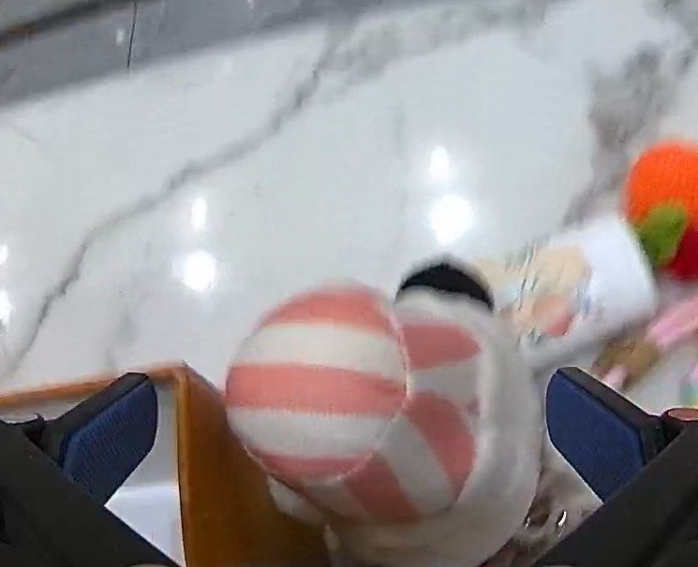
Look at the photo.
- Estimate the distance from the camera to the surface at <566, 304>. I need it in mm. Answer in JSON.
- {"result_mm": 236}
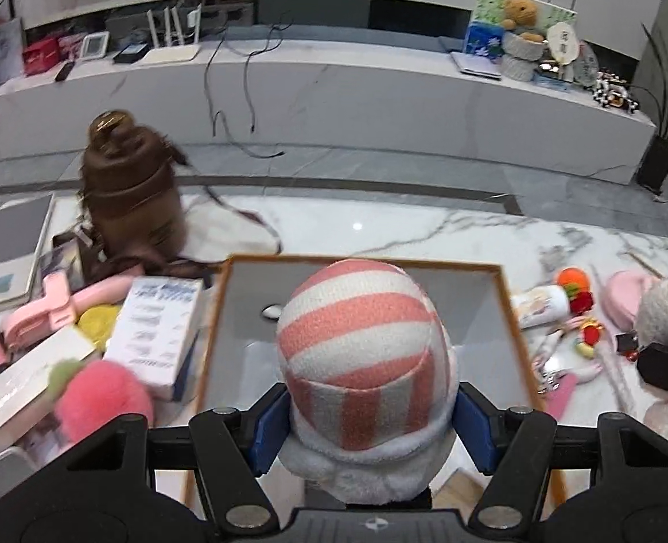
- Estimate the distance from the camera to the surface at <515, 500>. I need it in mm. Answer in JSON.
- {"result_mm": 59}
